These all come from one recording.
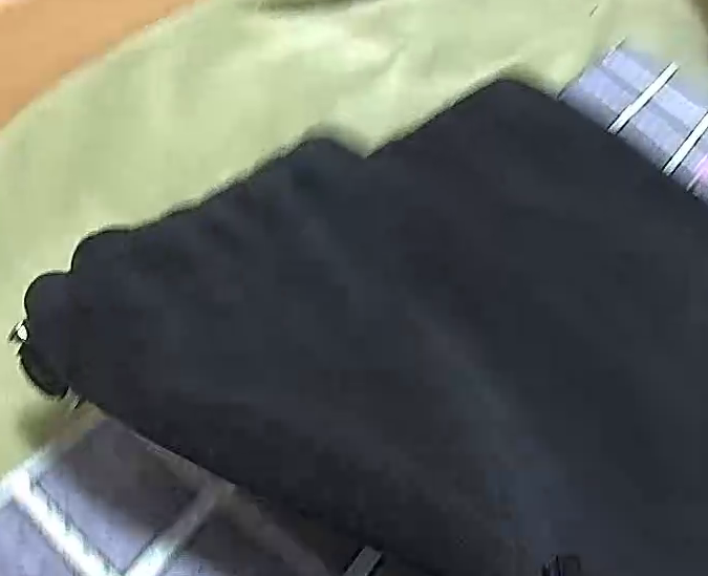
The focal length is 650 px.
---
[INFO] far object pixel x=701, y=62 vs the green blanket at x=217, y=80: Pixel x=701, y=62.
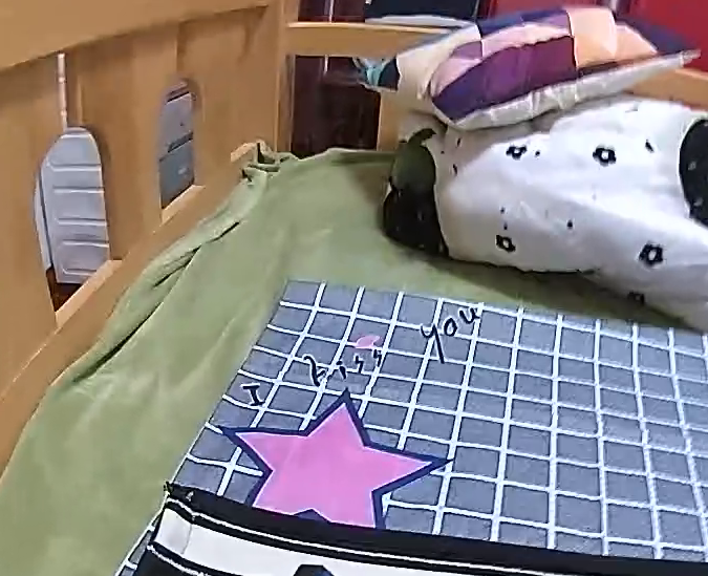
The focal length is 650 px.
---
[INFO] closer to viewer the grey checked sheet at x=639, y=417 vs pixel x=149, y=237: The grey checked sheet at x=639, y=417.
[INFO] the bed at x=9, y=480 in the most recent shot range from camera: 0.462 meters.
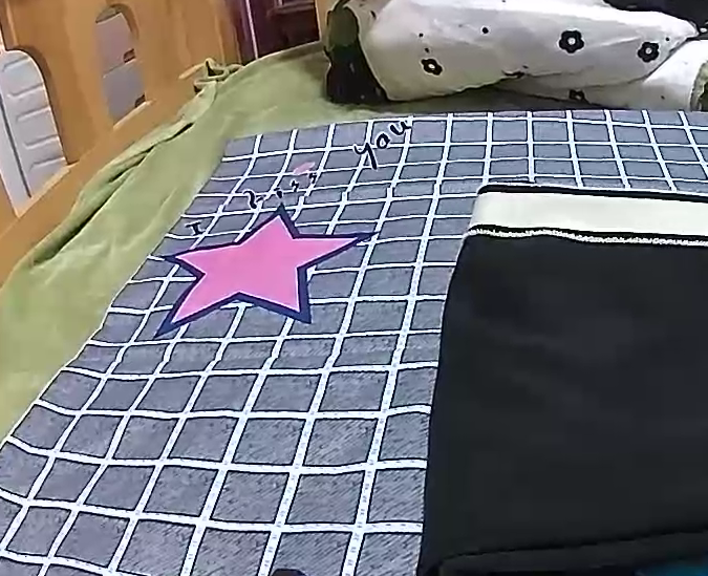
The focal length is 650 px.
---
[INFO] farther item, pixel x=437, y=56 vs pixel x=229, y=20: Pixel x=229, y=20.
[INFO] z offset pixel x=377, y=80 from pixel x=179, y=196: 0.141 meters.
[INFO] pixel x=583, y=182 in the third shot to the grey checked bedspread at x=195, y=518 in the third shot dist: 0.432 meters.
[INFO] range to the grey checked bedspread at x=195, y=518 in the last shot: 0.312 meters.
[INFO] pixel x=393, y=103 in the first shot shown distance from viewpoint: 0.326 meters.
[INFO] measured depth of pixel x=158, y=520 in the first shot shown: 0.153 meters.
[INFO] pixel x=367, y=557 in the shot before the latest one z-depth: 0.406 meters.
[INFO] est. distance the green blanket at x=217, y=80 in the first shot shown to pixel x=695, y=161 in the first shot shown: 0.293 meters.
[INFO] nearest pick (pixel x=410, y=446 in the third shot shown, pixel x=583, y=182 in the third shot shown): Pixel x=410, y=446 in the third shot shown.
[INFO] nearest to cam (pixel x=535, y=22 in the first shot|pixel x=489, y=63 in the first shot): Pixel x=489, y=63 in the first shot.
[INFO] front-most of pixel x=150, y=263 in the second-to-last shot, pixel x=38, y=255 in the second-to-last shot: Pixel x=38, y=255 in the second-to-last shot.
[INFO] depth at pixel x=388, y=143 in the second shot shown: 1.121 meters.
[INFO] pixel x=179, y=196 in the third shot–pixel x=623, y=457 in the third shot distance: 0.553 meters.
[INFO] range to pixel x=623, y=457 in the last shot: 0.250 meters.
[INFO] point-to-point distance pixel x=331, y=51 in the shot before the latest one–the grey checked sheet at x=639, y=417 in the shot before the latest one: 0.803 meters.
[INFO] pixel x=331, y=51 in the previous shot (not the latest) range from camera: 1.069 meters.
